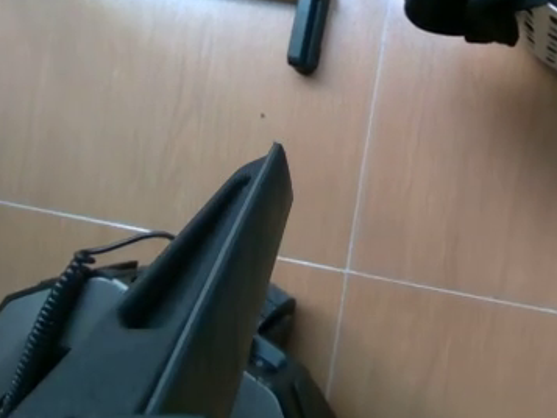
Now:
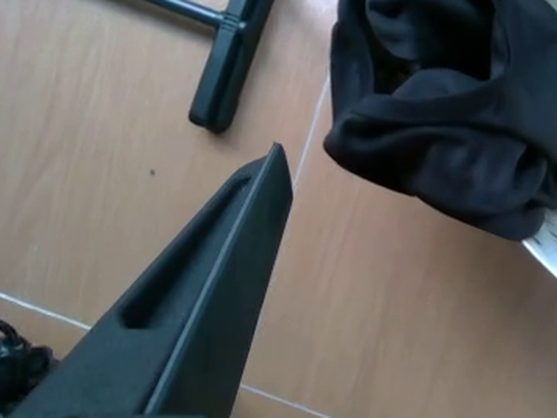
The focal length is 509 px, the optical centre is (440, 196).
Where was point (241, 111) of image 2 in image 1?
[324, 52]
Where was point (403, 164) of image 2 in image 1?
out of view
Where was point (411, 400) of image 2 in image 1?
[493, 260]
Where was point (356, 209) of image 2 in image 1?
[424, 113]
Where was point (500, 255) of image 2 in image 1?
[547, 123]
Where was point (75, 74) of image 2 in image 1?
[196, 52]
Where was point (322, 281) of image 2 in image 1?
[406, 175]
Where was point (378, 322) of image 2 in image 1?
[456, 200]
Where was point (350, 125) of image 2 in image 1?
out of view
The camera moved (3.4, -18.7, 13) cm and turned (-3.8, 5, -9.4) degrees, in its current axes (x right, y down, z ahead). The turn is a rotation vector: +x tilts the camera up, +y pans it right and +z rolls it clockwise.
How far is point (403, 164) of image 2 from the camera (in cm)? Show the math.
Match in image 1: out of view, so can't triangulate
Depth by eye: about 28.3 cm
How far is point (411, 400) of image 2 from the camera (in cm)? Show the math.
Match in image 1: (493, 260)
Lens distortion: small
Corrected for the turn = (493, 260) rotated by (3.8, -5, 9.4) degrees = (440, 230)
Disparity in y = 230 - 400 = -170 px
Pixels from centre = 230 - 196 = 34 px
Depth = (focal length * move down - pixels from centre * move ahead) / disparity = (509 * (-18.7) - 34 * 13) / (-170) = (-9518.3 - 442) / (-170) = -9960.3 / (-170) = 58.6 cm
